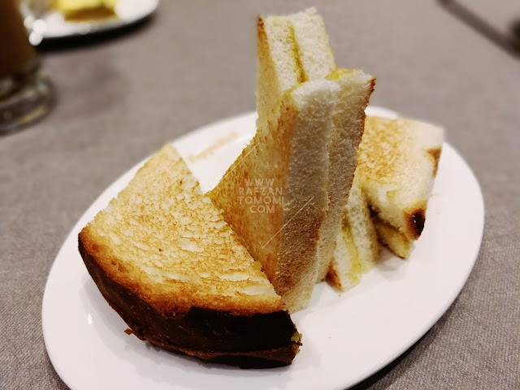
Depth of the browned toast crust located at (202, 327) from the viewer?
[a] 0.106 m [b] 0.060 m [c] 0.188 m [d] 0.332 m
c
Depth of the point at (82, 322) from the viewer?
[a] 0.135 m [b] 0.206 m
b
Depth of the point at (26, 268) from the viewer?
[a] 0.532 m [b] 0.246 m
b
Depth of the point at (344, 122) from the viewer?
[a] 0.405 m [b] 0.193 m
b
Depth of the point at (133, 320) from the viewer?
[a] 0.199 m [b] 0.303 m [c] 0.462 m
a
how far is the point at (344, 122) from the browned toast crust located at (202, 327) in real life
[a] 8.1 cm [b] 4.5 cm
a
